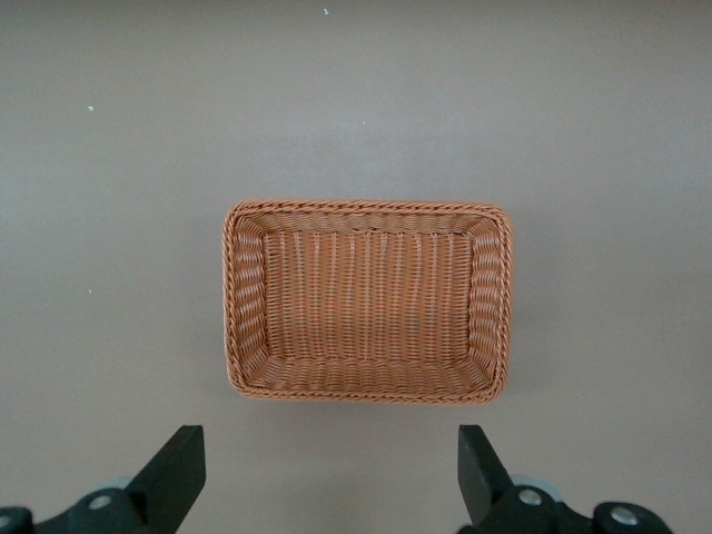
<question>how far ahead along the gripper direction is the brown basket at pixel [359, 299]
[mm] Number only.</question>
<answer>413</answer>
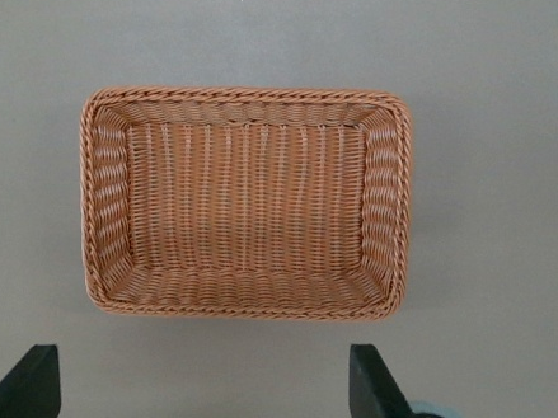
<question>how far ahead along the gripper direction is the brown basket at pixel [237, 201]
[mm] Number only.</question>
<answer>413</answer>
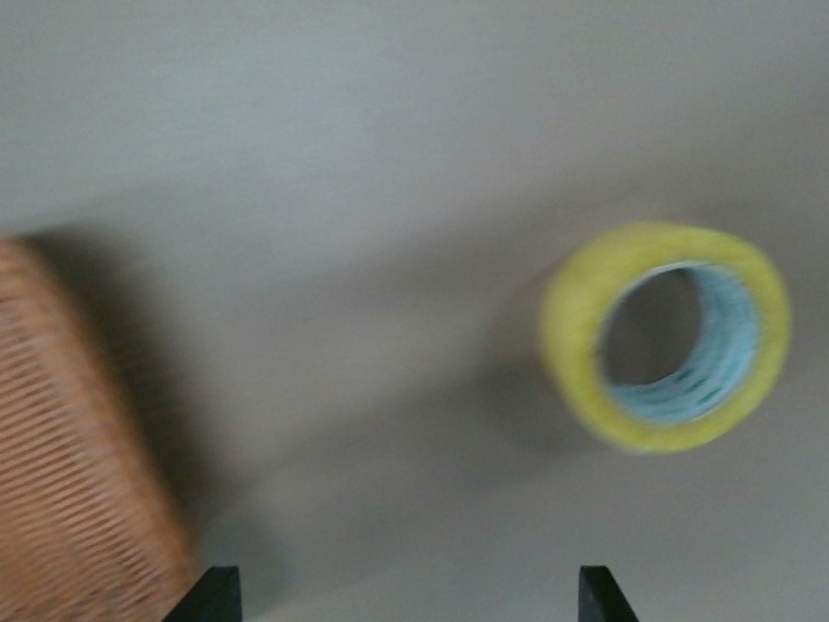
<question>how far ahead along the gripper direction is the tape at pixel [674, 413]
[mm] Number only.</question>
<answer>132</answer>
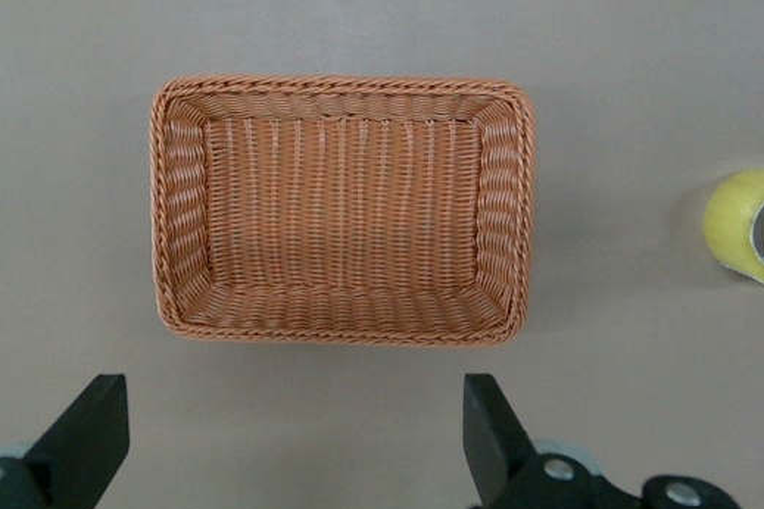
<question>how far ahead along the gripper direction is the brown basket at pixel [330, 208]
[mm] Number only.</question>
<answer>413</answer>
